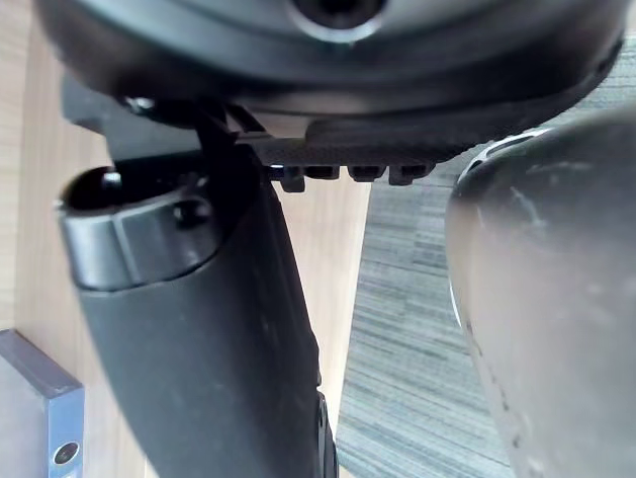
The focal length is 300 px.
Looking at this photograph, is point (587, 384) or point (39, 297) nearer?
point (587, 384)

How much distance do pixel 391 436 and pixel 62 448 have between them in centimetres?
57.8

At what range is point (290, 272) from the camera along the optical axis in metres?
0.07

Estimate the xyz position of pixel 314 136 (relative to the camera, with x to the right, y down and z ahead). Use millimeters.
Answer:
(0, -20, 60)

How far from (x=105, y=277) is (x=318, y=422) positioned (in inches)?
2.45

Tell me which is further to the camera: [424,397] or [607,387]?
[424,397]

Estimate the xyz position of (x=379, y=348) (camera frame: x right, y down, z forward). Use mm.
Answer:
(134, 237, 654)

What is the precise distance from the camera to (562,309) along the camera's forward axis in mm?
75

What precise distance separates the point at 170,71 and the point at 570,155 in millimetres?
91

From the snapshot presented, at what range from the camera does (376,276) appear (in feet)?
2.12

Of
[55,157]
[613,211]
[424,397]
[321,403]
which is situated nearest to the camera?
[613,211]

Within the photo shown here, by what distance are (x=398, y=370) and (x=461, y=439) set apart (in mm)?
163

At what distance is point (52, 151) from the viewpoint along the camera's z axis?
36.2 centimetres

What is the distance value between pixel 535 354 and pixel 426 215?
0.53 meters

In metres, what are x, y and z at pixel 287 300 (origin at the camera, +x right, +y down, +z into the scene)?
(-0.007, 0.013, 0.067)

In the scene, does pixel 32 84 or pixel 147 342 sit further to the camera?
pixel 32 84

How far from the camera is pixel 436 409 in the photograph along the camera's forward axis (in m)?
0.60

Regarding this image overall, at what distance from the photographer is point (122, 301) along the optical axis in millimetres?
50

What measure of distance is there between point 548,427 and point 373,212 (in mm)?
573

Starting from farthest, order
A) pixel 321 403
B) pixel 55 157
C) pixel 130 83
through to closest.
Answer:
pixel 55 157, pixel 321 403, pixel 130 83

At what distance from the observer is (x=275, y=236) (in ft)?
0.21

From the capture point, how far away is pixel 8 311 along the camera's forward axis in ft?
1.48

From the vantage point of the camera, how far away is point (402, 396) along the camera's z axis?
0.63m
